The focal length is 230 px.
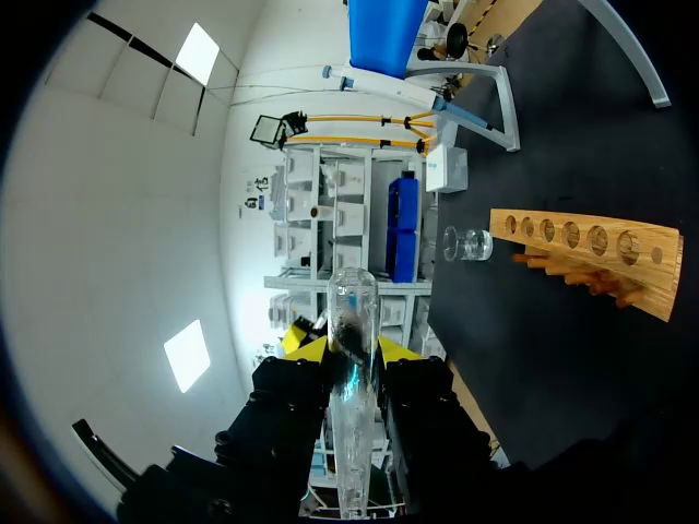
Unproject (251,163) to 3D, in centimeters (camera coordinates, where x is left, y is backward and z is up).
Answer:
(114.3, -224.7, 103.9)

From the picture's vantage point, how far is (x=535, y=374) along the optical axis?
213 mm

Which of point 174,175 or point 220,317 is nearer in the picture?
point 174,175

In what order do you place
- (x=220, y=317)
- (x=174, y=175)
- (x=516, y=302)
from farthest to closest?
1. (x=220, y=317)
2. (x=174, y=175)
3. (x=516, y=302)

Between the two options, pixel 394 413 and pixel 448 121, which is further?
pixel 448 121

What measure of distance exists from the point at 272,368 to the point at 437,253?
67.9cm

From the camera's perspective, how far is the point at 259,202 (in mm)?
2328

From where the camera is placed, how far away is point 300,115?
166.1 centimetres

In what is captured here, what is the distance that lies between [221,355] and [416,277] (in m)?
2.522

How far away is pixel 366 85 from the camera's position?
0.737ft

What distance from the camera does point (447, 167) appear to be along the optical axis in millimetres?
461

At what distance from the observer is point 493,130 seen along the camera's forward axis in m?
0.265

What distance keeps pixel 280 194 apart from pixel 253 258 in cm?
77.4

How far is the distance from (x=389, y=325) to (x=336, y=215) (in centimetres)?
111.6

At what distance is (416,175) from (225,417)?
3691 millimetres

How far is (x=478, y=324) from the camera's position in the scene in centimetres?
40.9

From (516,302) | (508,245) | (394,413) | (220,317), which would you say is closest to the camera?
(394,413)

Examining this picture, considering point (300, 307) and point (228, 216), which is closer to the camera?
point (300, 307)

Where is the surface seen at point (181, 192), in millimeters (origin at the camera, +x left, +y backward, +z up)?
(1619, -1663, 597)

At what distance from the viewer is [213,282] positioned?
2.323 meters

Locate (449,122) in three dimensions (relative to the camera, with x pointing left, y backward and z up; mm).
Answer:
(-240, -475, 336)

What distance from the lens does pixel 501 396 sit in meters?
0.277

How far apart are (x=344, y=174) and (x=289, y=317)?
4.454 feet
